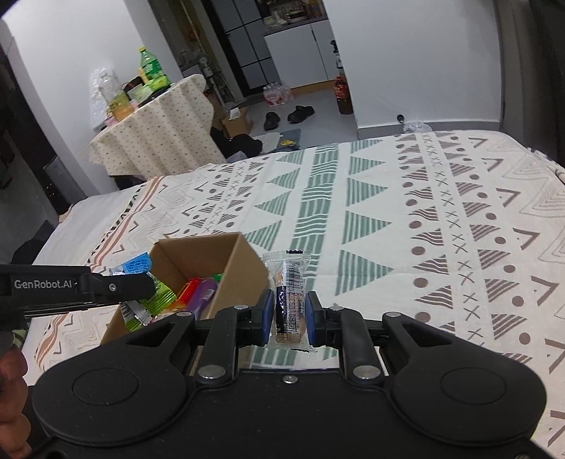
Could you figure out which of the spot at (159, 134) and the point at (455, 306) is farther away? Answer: the spot at (159, 134)
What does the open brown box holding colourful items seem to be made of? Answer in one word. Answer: Cardboard
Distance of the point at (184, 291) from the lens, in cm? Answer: about 36.3cm
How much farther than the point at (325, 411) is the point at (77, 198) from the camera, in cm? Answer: about 168.2cm
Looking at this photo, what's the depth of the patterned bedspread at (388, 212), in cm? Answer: about 38.4cm
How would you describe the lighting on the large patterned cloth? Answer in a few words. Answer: Bright and fairly even
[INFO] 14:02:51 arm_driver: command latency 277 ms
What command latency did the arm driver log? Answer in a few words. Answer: 277 ms
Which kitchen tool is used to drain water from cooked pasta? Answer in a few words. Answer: A colander
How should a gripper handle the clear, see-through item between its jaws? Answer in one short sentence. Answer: Grip it gently so that it doesn't get crushed or slip.
